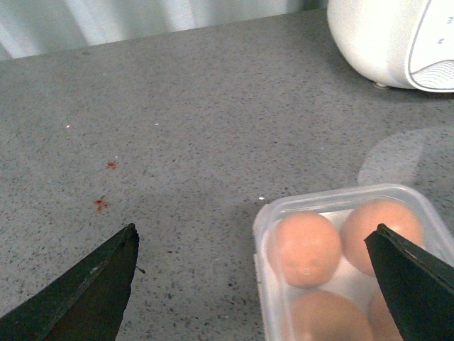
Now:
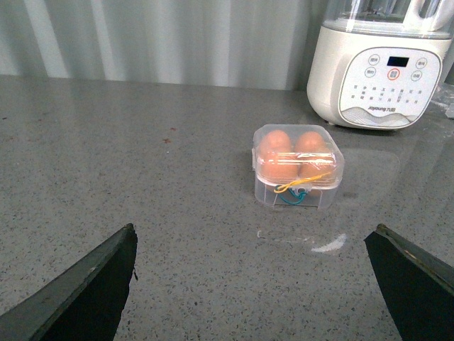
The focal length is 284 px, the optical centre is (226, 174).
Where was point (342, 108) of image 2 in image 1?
[413, 68]
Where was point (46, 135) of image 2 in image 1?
out of view
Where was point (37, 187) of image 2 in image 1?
out of view
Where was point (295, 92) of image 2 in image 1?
[303, 15]
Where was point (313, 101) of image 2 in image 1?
[346, 53]
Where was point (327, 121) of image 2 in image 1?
[374, 82]
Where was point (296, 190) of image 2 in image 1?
out of view
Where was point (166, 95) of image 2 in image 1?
[102, 74]
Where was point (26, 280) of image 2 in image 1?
out of view
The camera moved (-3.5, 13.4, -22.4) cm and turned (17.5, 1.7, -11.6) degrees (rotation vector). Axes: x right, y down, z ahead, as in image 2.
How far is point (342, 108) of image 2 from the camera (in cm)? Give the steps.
In image 1: (413, 68)
Lens distortion: small
With the camera's turn undone = (413, 68) rotated by (-17.5, -1.7, 11.6) degrees = (401, 195)
Disparity in y = 195 - 108 = 87 px
Pixels from centre = 195 - 174 = 21 px
Depth = (focal length * move down - pixels from centre * move ahead) / disparity = (284 * 13.4 - 21 * (-22.4)) / 87 = (3805.6 - (-470.4)) / 87 = 4276 / 87 = 49.1 cm
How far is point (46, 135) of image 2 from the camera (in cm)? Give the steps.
In image 1: out of view, so can't triangulate
Estimated depth: about 46.0 cm
